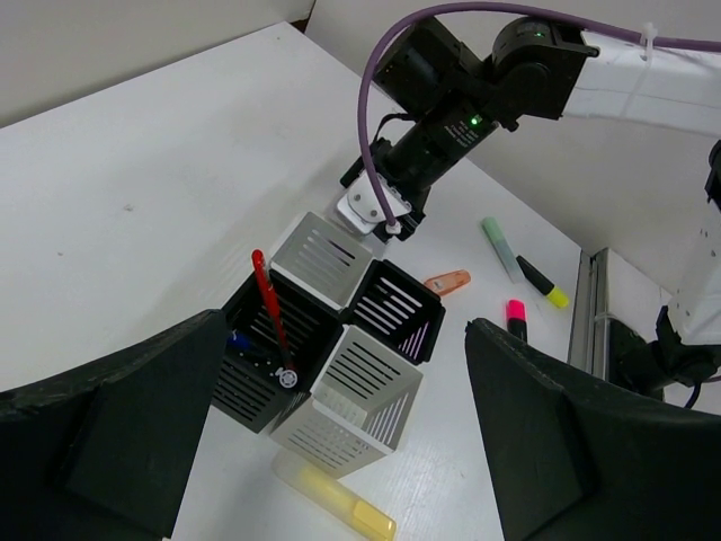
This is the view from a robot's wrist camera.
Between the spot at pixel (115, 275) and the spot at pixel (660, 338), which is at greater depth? The spot at pixel (660, 338)
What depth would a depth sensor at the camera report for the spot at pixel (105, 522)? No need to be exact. 83 millimeters
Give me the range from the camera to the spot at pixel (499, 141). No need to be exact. 839 millimeters
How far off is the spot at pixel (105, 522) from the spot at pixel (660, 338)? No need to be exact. 695 millimeters
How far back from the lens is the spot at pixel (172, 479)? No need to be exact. 112 millimeters
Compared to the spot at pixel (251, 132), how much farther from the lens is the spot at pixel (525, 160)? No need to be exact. 239 millimeters
